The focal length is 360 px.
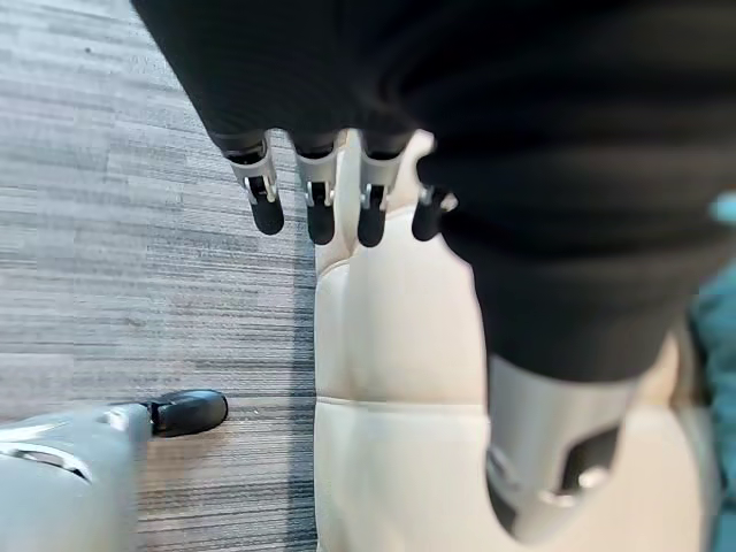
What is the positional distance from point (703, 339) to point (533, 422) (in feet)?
1.408

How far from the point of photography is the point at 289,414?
0.608m

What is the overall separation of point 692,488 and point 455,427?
0.803 ft

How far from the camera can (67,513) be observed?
0.643ft

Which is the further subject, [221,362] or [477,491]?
[221,362]

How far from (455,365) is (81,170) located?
0.667 metres

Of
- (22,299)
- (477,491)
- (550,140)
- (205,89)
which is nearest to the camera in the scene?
(550,140)

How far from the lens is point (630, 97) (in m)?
0.040

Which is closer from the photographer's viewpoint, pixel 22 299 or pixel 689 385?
pixel 689 385

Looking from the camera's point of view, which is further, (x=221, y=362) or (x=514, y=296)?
(x=221, y=362)

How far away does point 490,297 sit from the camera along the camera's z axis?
63 millimetres

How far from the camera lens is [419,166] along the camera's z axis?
0.067 meters

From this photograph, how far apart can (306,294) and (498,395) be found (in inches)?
24.11

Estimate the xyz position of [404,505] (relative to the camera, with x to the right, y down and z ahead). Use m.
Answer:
(0.025, 0.181, 0.315)

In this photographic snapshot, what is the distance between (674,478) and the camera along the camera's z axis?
335 millimetres

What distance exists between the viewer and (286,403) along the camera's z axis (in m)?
0.611

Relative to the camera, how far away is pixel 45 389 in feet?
1.669

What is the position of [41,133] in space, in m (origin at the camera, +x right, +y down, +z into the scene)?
(-0.540, -0.266, 0.579)

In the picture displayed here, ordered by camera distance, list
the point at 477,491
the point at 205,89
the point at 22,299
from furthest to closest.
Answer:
1. the point at 22,299
2. the point at 477,491
3. the point at 205,89

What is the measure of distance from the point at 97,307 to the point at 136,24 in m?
0.543

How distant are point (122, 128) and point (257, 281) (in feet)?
1.139

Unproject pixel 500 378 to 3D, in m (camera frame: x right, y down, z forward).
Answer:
(0.023, 0.015, 0.066)

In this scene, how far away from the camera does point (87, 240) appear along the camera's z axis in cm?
56.7
